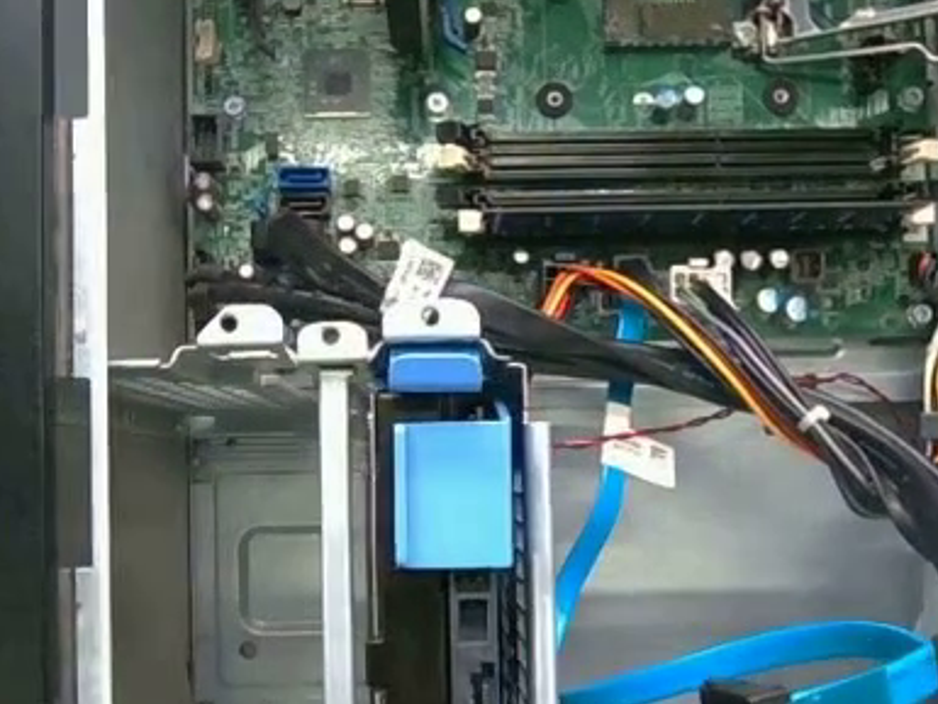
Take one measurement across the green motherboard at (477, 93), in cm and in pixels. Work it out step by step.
Actual span ≈ 24.1 cm
Endpoints: (193, 93), (927, 93)
Apparent span = 927 - 193 = 734 px
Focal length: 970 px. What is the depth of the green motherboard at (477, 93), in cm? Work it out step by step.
Depth = focal length × actual span / apparent span = 970 × 24.1 / 734 = 31.8 cm
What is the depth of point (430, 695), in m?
0.177
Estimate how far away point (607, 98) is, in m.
0.317
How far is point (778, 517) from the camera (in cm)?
33.3
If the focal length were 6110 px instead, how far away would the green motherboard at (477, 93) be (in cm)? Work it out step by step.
Depth = focal length × actual span / apparent span = 6110 × 24.1 / 734 = 200.6 cm
